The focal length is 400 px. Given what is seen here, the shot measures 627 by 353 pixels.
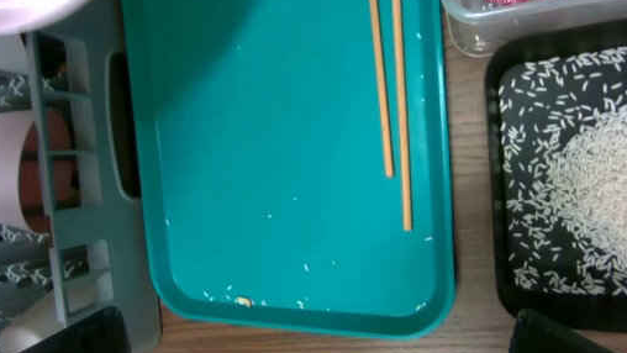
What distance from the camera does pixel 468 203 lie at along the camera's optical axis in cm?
30.3

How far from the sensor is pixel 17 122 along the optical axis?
342mm

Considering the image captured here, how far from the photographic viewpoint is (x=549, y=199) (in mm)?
280

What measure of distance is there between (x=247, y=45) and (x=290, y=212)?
15.8 cm

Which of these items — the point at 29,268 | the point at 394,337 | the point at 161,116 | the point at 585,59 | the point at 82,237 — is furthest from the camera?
the point at 29,268

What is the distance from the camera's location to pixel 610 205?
0.867 feet

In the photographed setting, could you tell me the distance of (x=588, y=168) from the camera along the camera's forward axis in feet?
0.88

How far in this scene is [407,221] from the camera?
31.9 centimetres

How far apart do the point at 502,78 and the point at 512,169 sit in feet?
0.22

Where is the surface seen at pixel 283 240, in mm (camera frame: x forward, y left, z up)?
(367, 28, -58)

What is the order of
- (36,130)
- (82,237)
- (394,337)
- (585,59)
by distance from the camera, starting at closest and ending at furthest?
(585,59)
(394,337)
(36,130)
(82,237)

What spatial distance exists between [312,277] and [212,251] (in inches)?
4.31

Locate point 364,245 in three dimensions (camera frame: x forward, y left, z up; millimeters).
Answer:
(337, -43, -58)

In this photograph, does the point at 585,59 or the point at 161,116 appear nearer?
the point at 585,59

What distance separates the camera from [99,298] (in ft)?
1.25

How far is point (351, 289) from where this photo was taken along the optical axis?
345mm

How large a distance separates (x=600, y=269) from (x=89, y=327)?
31.1 cm

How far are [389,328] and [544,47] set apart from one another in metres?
0.24

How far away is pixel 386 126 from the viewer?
31.8 centimetres

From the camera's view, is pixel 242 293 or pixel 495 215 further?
pixel 242 293

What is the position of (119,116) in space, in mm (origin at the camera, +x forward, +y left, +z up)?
(405, 196, 60)

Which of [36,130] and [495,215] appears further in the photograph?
[36,130]

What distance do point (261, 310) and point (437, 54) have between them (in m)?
0.27
